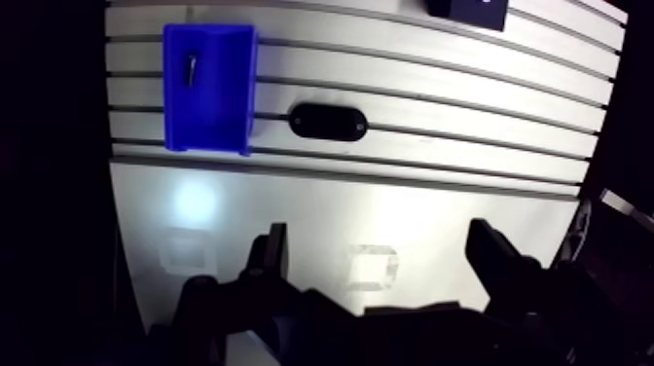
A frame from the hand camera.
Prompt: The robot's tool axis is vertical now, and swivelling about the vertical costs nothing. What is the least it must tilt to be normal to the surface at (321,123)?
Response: roughly 14 deg

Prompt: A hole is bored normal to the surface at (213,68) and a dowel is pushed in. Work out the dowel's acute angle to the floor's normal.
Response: roughly 5 deg

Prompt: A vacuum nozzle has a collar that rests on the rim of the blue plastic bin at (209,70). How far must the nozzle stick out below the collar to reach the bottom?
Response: roughly 3 in

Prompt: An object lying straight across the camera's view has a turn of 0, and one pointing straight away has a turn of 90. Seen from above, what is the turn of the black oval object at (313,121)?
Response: roughly 6 deg

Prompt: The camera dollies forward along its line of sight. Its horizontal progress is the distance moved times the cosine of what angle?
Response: roughly 64 deg

